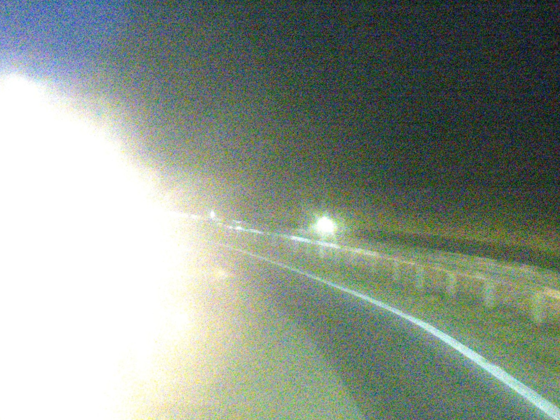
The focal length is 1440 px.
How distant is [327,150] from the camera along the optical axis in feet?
182

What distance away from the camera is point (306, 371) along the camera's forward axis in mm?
13104

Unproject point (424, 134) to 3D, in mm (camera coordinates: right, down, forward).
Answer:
(3909, -2042, 38947)

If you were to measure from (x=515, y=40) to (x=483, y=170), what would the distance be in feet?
12.8

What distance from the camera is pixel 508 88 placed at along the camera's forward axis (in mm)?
31405

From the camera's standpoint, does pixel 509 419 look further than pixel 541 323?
No

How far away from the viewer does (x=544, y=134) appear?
2818cm

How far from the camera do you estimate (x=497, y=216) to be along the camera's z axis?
27065 mm

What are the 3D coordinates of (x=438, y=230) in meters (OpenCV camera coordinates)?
(3.31, 0.42, 29.92)

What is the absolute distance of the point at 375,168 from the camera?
45576mm

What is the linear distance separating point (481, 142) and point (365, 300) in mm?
14674

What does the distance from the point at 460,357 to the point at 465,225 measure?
14.1 meters

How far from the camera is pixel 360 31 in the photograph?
4026cm

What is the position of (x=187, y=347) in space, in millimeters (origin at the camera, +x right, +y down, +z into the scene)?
(-1010, 1491, 15619)

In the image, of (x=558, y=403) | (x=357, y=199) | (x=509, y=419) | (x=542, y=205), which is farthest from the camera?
(x=357, y=199)

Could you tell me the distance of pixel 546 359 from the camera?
13823 mm

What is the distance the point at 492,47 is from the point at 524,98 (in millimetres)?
2578

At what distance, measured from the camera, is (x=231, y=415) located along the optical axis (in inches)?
421

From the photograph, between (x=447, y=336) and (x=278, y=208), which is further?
(x=278, y=208)

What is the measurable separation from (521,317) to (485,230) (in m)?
7.56

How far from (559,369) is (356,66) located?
3502 cm

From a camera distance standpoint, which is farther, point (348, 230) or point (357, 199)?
point (357, 199)

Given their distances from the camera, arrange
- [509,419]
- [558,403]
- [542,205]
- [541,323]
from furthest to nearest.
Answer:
[542,205] > [541,323] > [558,403] > [509,419]
